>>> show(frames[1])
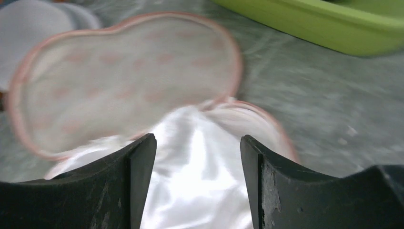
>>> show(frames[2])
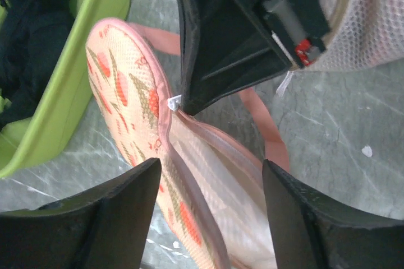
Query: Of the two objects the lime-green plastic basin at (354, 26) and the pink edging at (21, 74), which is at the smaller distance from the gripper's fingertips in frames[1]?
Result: The lime-green plastic basin.
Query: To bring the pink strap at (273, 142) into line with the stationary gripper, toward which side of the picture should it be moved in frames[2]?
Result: Left.
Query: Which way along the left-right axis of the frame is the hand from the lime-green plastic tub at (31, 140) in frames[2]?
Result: Right.
